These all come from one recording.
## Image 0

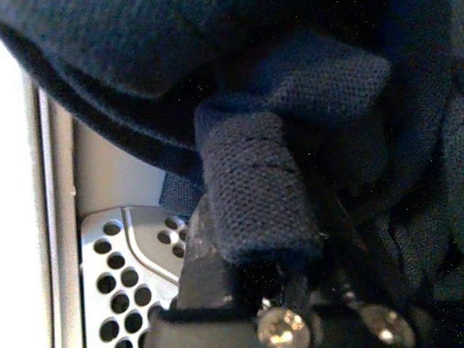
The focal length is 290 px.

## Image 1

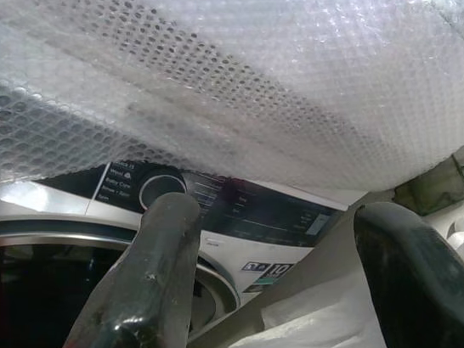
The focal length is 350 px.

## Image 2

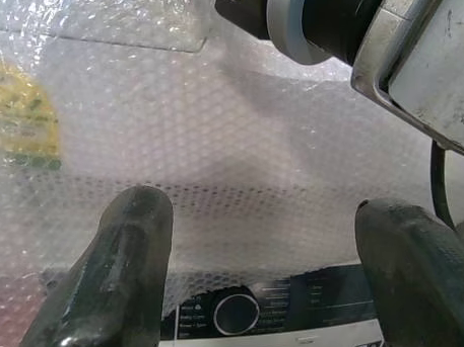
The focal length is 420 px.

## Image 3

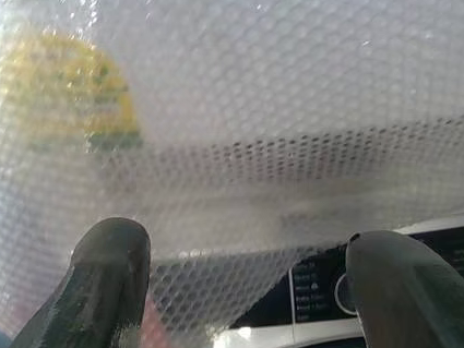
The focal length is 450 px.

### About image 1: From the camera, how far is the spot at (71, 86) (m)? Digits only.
0.256

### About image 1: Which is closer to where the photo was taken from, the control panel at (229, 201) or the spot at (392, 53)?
spot at (392, 53)

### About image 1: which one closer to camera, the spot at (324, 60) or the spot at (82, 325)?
spot at (82, 325)

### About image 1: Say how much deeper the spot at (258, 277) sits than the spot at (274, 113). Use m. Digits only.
0.265

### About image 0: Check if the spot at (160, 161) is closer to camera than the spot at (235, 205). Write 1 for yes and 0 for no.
0

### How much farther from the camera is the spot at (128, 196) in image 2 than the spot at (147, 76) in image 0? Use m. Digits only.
0.036

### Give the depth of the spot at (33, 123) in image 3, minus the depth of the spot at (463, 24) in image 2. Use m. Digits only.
0.152

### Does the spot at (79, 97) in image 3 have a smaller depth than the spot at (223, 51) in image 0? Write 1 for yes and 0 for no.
0

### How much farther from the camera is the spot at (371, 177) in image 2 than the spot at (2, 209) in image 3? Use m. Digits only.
0.069

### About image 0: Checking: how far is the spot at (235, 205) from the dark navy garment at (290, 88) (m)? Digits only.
0.024

